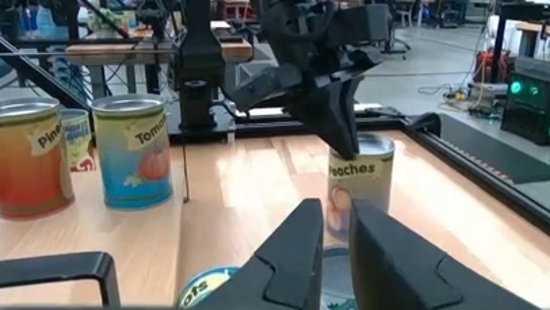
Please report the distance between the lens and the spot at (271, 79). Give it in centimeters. Estimated at 34.6 centimeters.
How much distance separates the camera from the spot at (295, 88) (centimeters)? Depth: 35.9 centimeters.
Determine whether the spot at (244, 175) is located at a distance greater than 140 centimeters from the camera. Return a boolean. false
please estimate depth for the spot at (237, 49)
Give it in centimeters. Roughly 189.5 centimeters.
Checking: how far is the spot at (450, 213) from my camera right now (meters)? I'd say 0.509 meters.
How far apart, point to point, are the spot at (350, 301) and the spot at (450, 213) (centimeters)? approx 28.5 centimeters
